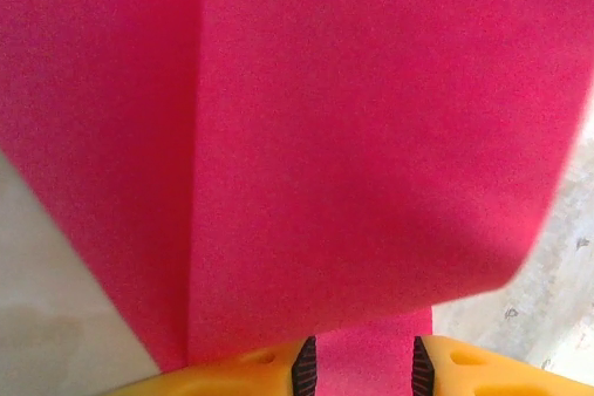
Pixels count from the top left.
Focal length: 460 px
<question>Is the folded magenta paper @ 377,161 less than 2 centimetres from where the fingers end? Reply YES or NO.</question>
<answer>NO.</answer>
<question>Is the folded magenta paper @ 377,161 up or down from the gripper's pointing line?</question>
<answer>Up.</answer>
